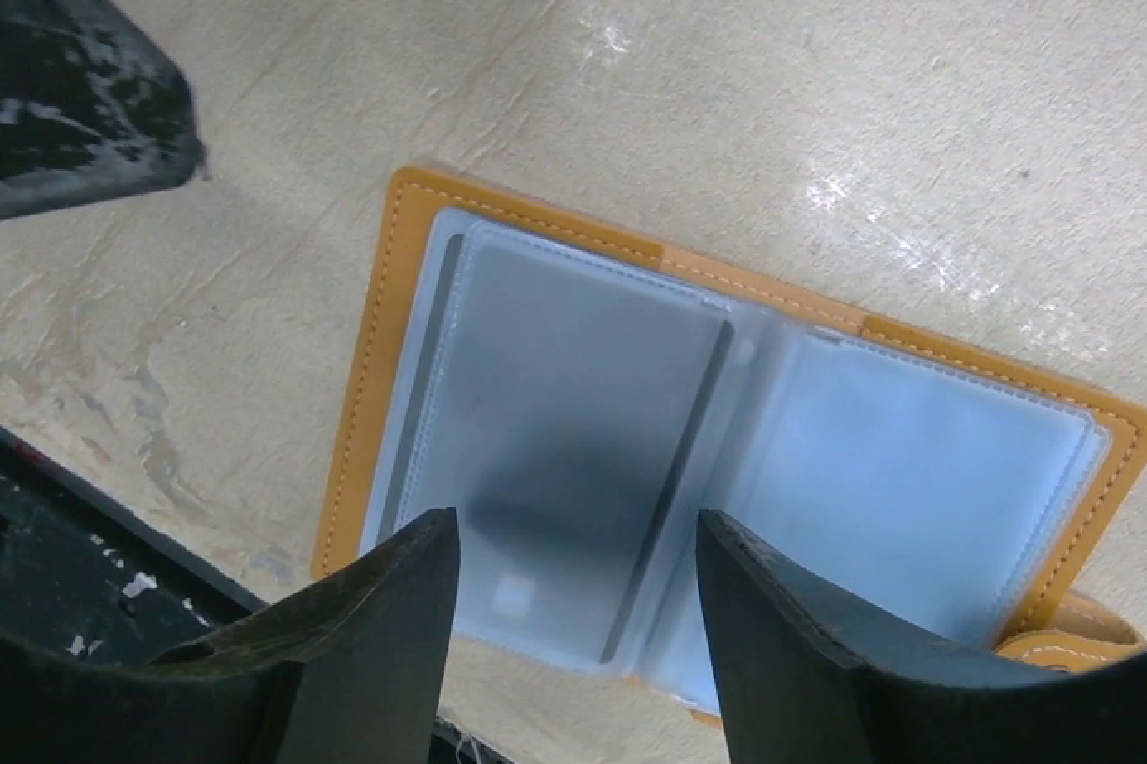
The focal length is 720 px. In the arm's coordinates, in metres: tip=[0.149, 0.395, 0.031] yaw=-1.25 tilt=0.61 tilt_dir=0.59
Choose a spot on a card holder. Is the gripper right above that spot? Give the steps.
Card holder: at (604, 388)
Where the gripper would land: (586, 514)
Offset right in the picture ≈ 0.003 m
Offset up in the picture ≈ 0.028 m
Picture right, in the arm's axes = (cos(yaw), sin(yaw)) = (cos(-1.25), sin(-1.25)) = (0.315, -0.949)
Picture up, in the arm's axes = (-sin(yaw), cos(yaw)) = (0.949, 0.315)
Move = offset right × picture right + offset up × picture up = 0.003 × (0.315, -0.949) + 0.028 × (0.949, 0.315) = (0.028, 0.006) m
New position = tip + move = (0.149, 0.395) + (0.028, 0.006) = (0.177, 0.401) m
Distance to move = √(0.028² + 0.006²) = 0.029 m
Lined up (within 0.02 m)? 0.029 ≥ 0.02, so no
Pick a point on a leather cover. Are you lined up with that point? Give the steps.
Leather cover: at (1066, 633)
Where the gripper would land: (586, 514)
Offset right in the picture ≈ 0.095 m
Offset up in the picture ≈ -0.015 m
Picture right, in the arm's axes = (cos(yaw), sin(yaw)) = (cos(-1.25), sin(-1.25)) = (0.315, -0.949)
Picture up, in the arm's axes = (-sin(yaw), cos(yaw)) = (0.949, 0.315)
Move = offset right × picture right + offset up × picture up = 0.095 × (0.315, -0.949) + (-0.015) × (0.949, 0.315) = (0.016, -0.095) m
New position = tip + move = (0.149, 0.395) + (0.016, -0.095) = (0.165, 0.300) m
Distance to move = √(0.016² + (-0.095)²) = 0.096 m
Lined up (within 0.02 m)? 0.096 ≥ 0.02, so no
